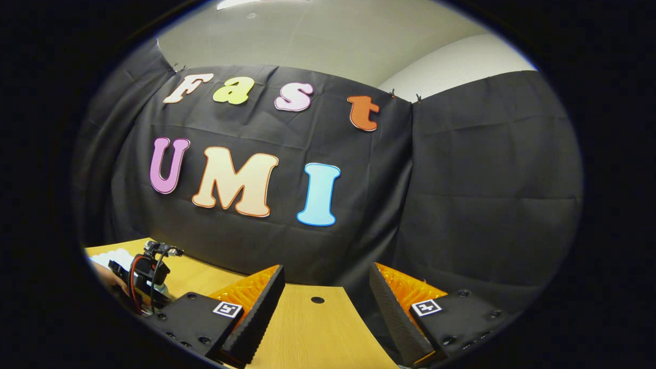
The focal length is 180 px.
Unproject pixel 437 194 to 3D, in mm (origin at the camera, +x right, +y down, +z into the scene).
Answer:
(271, 25, 359)

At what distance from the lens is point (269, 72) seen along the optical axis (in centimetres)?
39.4

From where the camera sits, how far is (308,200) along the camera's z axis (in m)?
0.36

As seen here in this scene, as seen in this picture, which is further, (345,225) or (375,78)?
(375,78)

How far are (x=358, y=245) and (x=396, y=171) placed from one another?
0.24m

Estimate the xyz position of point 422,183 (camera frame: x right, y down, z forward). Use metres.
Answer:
(0.253, -0.004, 0.409)

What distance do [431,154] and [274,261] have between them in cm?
50.2

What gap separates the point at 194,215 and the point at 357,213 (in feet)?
1.23

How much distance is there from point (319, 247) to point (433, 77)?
1003mm

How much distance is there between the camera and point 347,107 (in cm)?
43.3

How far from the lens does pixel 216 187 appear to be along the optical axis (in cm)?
30.4

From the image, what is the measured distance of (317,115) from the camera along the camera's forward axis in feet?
1.32

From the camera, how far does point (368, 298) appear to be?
0.39 meters

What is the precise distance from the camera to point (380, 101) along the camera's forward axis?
47.5 cm

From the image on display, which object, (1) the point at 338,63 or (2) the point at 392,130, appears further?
(1) the point at 338,63

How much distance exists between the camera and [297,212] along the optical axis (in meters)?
0.35

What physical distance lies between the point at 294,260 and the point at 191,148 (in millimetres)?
378

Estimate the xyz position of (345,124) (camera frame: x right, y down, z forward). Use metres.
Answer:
(0.047, -0.177, 0.420)

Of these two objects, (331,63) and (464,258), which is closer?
(464,258)

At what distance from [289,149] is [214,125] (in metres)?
0.20

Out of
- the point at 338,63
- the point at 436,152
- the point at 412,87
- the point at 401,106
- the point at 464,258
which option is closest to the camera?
the point at 464,258

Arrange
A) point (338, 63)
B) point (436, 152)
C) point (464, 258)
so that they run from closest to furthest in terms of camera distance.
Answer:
point (464, 258) < point (436, 152) < point (338, 63)

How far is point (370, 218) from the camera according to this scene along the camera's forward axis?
1.315 ft
